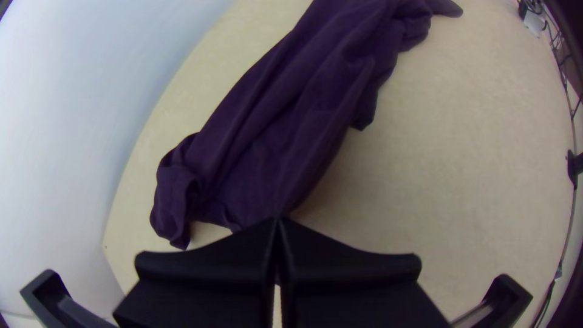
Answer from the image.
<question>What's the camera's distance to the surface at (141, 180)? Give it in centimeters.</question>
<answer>33 centimeters.</answer>
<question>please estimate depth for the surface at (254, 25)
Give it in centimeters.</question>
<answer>32 centimeters.</answer>
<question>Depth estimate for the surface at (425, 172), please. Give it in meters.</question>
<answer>0.16 meters.</answer>
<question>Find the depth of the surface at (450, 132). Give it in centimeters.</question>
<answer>16 centimeters.</answer>
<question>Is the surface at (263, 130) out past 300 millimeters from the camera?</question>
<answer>No.</answer>
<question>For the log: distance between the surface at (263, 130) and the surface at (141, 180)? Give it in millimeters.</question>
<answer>268 millimeters.</answer>
